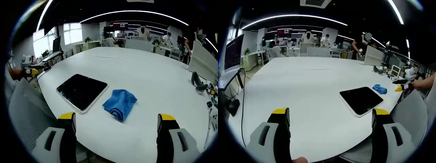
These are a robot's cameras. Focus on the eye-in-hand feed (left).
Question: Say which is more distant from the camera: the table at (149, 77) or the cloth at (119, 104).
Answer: table

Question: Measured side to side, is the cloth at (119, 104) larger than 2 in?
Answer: yes

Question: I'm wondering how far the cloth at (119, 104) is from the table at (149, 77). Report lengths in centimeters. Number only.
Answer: 24.3

